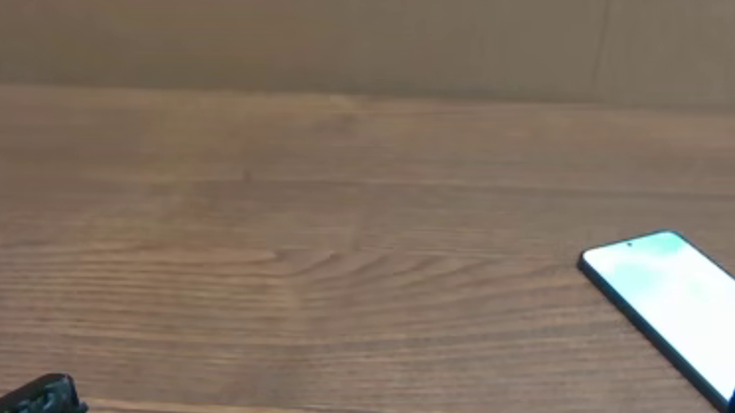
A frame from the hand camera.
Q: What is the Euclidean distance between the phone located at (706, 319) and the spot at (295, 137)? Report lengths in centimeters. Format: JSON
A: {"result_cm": 34}
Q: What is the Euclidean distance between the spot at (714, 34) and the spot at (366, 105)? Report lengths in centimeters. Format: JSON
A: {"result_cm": 32}
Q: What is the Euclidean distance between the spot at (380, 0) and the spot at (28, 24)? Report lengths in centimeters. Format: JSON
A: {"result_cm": 35}
